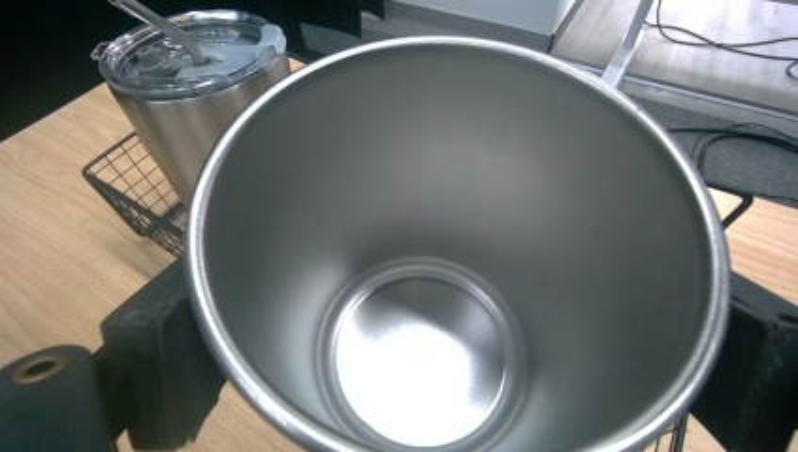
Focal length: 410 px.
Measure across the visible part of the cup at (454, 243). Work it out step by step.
Physical size ≈ 8.5 cm
Endpoints: (189, 243), (725, 243)
Size in pixels = 725 - 189 = 536 px
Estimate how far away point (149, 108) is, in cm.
18.7
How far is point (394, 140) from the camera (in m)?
0.097
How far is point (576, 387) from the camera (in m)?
0.083
